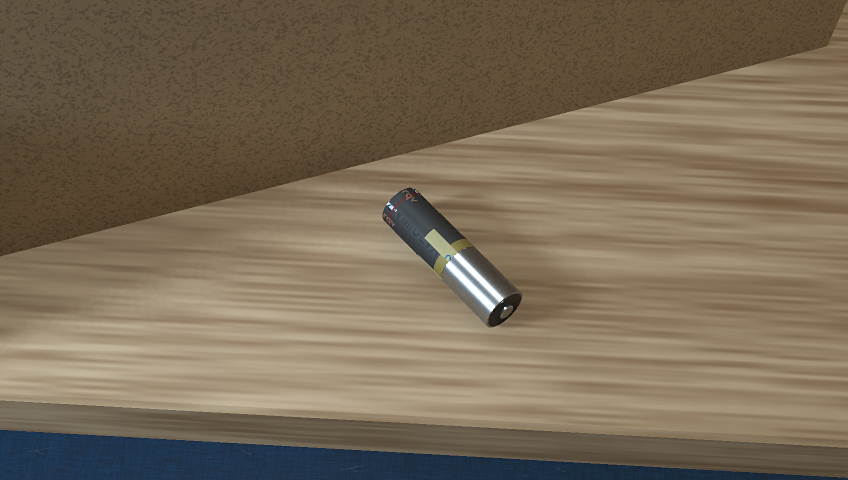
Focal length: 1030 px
Question: Answer this for the image: the point at (x=829, y=31) closer to the camera than the point at (x=13, y=233)?
[A] No
[B] Yes
Answer: [A]

Question: Let me check the distance from the battery at (x=452, y=257) to the point at (x=786, y=201).
[A] 0.149 m
[B] 0.279 m
[C] 0.523 m
Answer: [A]

Question: Estimate the camera's range to the battery at (x=452, y=257).
[A] 0.396 m
[B] 0.678 m
Answer: [A]

Question: What's the range from the camera to the point at (x=363, y=351)?
[A] 0.391 m
[B] 0.069 m
[C] 0.123 m
[D] 0.219 m
Answer: [A]

Question: Taking the point at (x=725, y=407) as the reference, how far behind it is the point at (x=603, y=90) in depth?
[A] 0.037 m
[B] 0.082 m
Answer: [B]

Question: Report the depth value at the point at (x=830, y=64).
[A] 0.919 m
[B] 0.483 m
Answer: [B]

Question: What's the length of the vector from the point at (x=363, y=351) to the point at (x=13, y=233)?
[A] 0.148 m
[B] 0.324 m
Answer: [A]

Question: Now find how far the point at (x=829, y=31) is from the point at (x=725, y=407).
[A] 0.205 m
[B] 0.113 m
Answer: [A]

